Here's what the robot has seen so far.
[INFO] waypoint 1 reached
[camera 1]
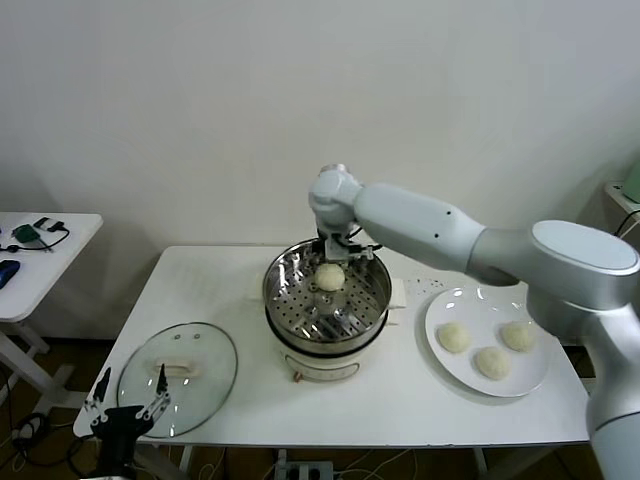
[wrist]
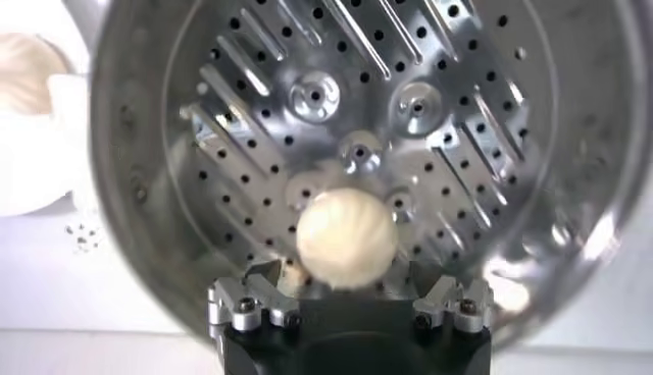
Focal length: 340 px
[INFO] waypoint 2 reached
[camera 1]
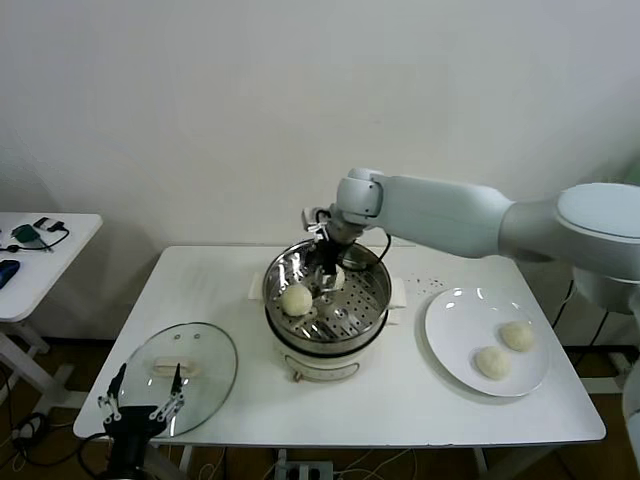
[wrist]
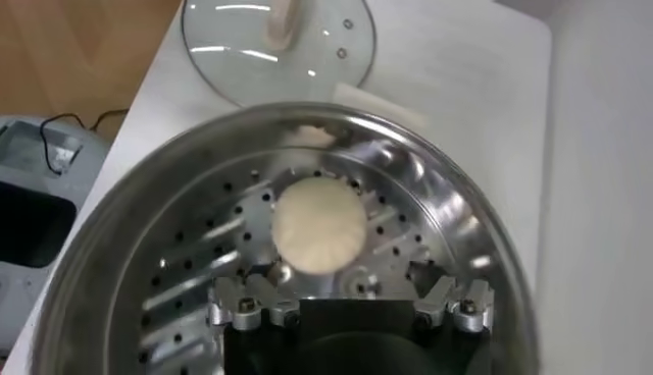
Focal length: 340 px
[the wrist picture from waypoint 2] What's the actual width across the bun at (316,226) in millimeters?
71 mm.
